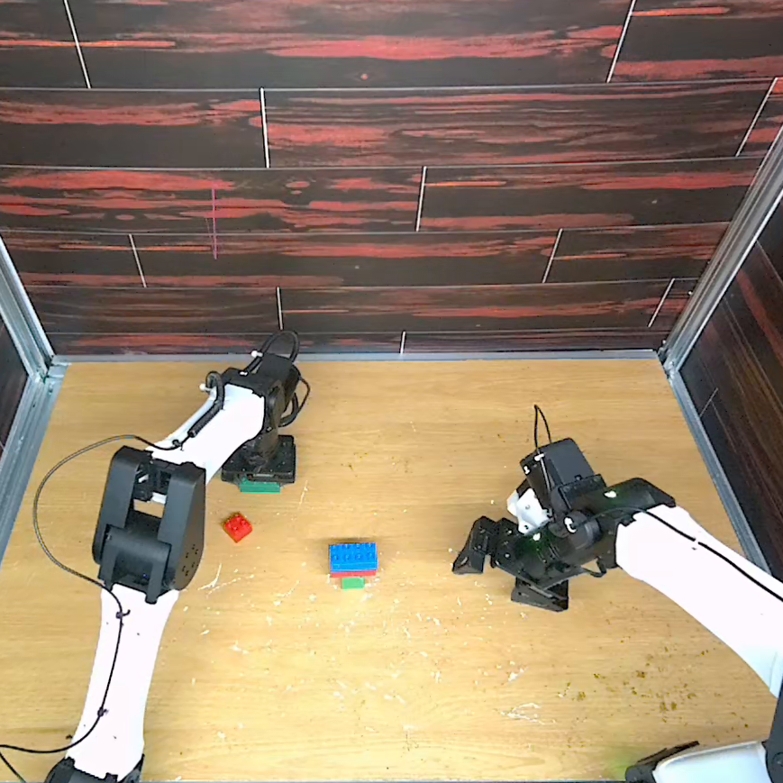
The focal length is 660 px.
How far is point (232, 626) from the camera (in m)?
0.91
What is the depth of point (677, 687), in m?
0.86
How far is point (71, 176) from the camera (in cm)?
97.4
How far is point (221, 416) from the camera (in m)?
0.73
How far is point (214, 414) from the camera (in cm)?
72.8
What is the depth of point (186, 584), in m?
0.66
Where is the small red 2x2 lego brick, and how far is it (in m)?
(234, 524), 0.985 m
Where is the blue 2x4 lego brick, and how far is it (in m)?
(345, 557), 0.890 m
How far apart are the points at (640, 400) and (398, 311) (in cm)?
45.6
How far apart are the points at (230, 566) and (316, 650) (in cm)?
18.0
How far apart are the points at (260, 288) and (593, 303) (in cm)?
58.8
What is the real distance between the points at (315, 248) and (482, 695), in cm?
69.1
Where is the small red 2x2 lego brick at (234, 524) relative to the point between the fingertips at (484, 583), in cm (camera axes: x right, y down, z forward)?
-34.0, -5.4, 13.5
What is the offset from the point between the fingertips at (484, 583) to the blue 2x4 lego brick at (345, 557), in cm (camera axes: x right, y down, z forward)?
-17.7, -2.6, 4.0
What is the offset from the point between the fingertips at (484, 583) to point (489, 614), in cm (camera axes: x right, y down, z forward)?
2.4, 5.9, 6.8
